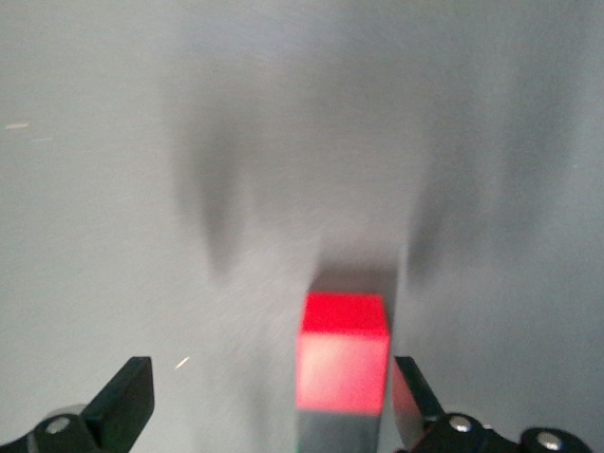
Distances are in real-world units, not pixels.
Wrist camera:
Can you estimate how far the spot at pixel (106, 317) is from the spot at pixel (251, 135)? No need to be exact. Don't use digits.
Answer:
eleven centimetres
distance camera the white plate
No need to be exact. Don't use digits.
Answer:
not visible
